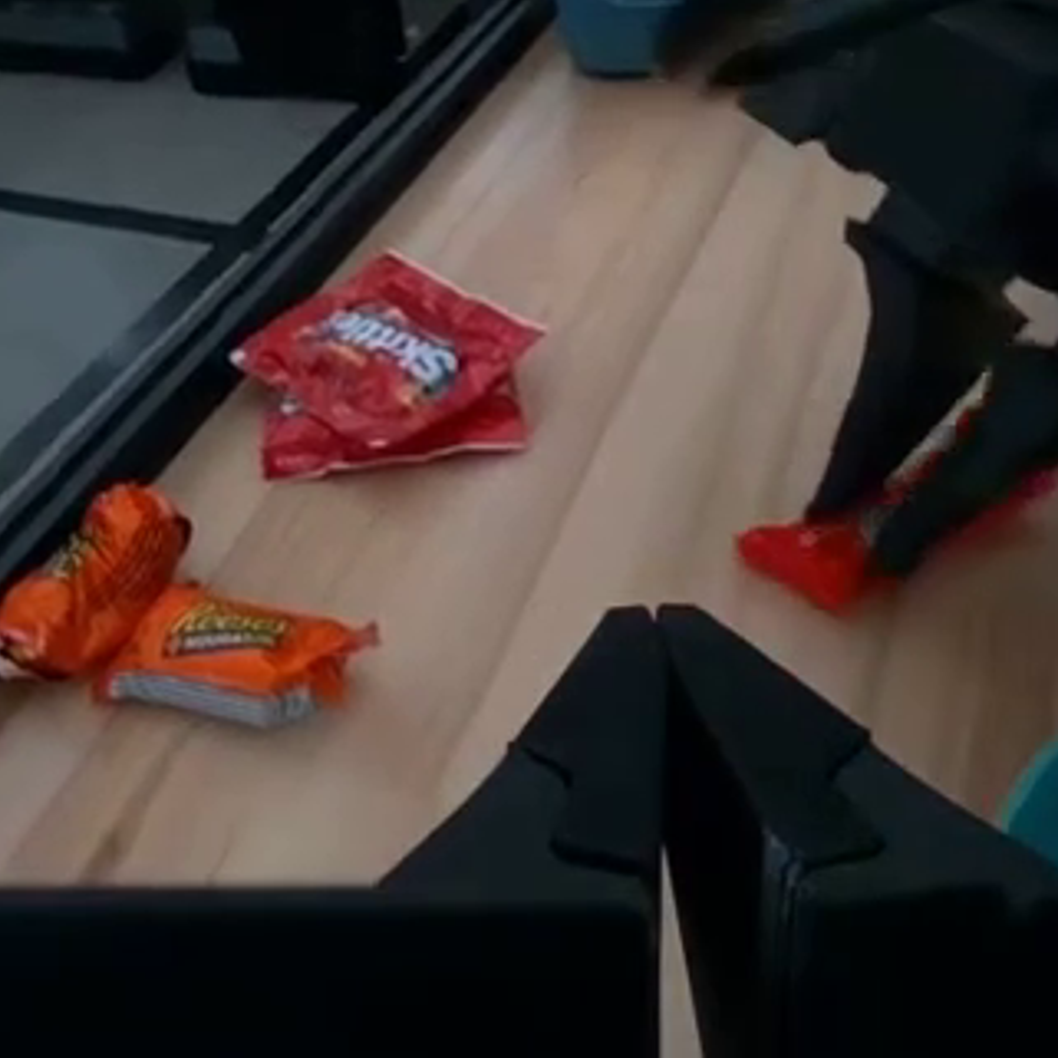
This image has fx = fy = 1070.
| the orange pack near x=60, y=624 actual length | 5.9 centimeters |
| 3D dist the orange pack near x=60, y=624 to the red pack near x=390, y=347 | 12.8 centimeters |
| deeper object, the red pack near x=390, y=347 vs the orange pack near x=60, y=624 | the red pack |
